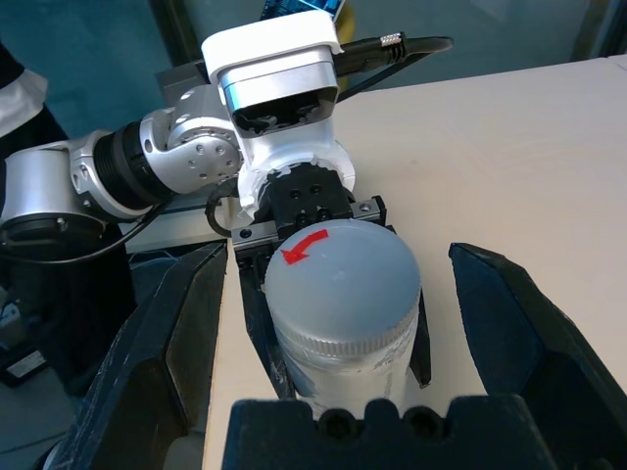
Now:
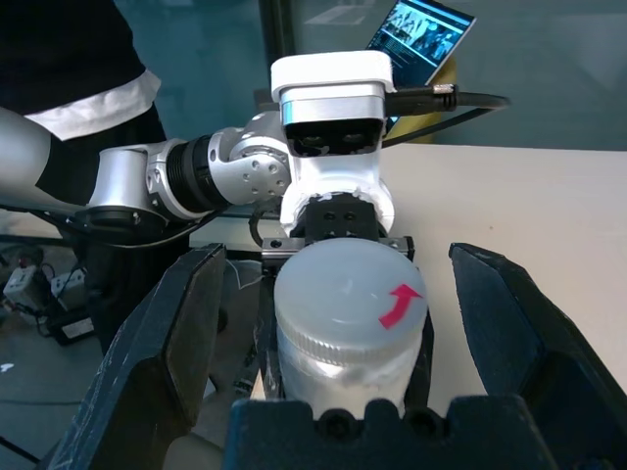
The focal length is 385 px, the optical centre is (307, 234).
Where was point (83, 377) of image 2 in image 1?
[45, 413]
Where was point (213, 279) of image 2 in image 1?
on the gripper
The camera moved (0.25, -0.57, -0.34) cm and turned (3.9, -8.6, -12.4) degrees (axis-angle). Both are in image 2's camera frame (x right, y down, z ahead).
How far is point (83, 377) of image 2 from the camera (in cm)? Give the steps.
Same point in image 1: (45, 413)
Lens distortion: small
Corrected for the turn = (45, 413) rotated by (-3.9, 8.6, 12.4) degrees = (84, 376)
Disparity in x = 84 - 83 = 1 px, too small to triangulate
Estimated depth ≈ 115.1 cm
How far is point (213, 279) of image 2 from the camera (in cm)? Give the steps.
Same point in image 1: it moves with the camera, so can't triangulate
Estimated depth ≈ 10.8 cm
